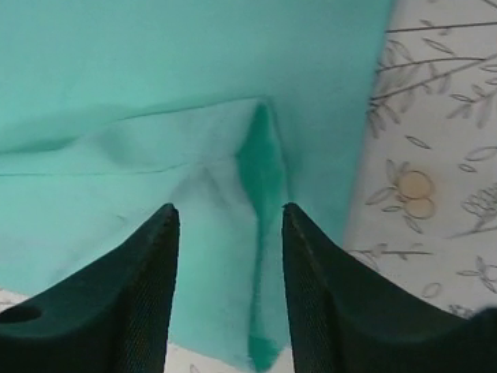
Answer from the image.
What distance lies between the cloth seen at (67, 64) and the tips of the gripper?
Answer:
From the fingertips, the distance to the cloth seen at (67, 64) comes to 10 cm.
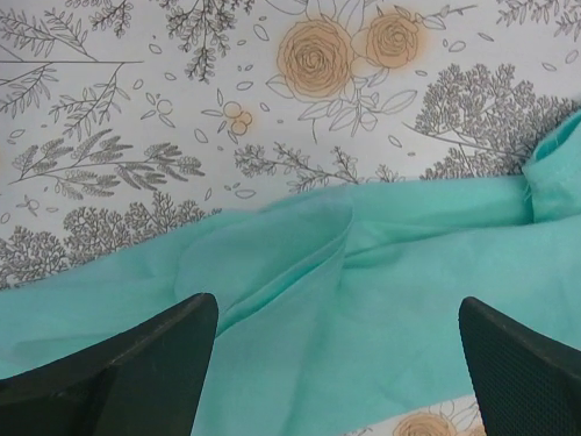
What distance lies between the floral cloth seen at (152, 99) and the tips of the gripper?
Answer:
From the fingertips, the distance to the floral cloth seen at (152, 99) comes to 17 cm.
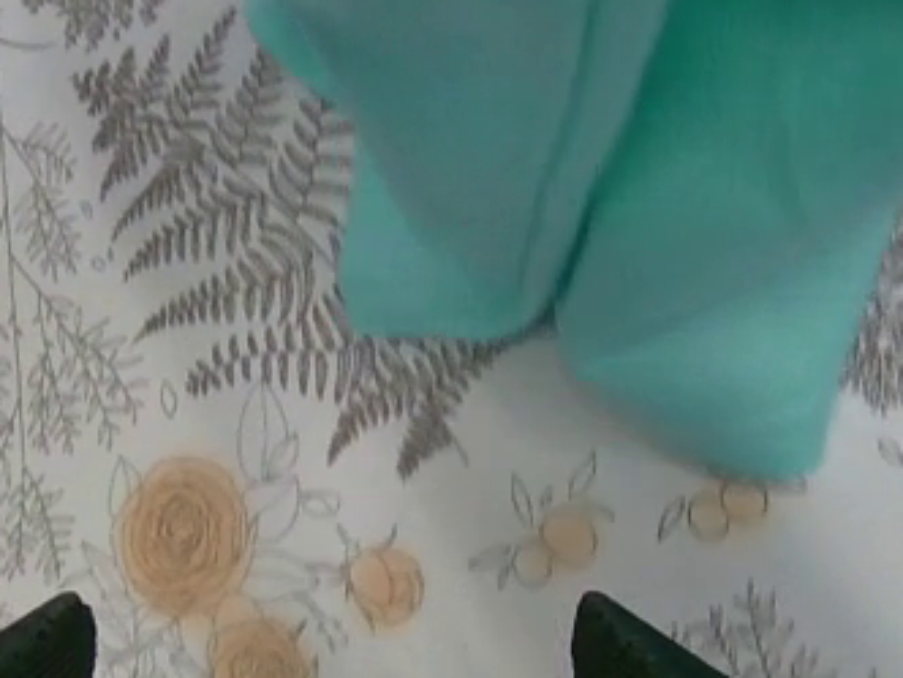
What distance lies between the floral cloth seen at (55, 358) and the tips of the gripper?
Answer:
From the fingertips, the distance to the floral cloth seen at (55, 358) comes to 17 cm.
